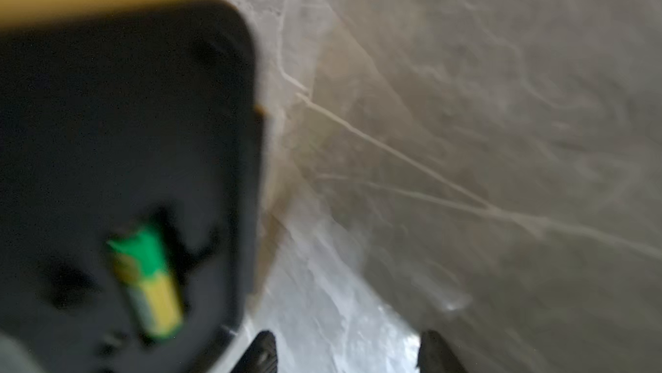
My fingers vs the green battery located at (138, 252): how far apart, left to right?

5.0 centimetres to the left.

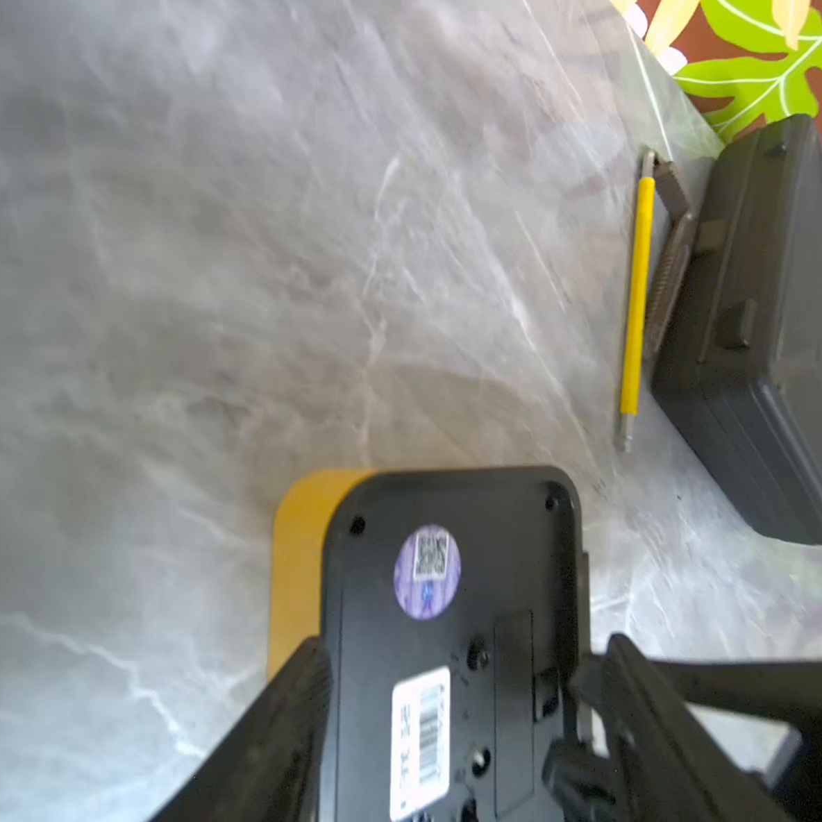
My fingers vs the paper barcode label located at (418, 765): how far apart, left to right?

1.2 centimetres to the left.

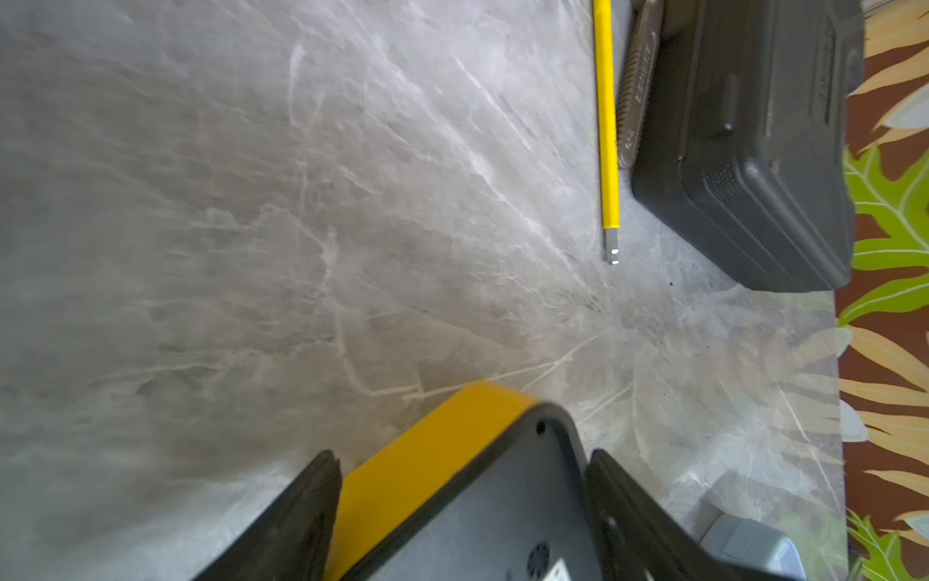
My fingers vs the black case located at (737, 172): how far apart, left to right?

13.8 centimetres to the right.

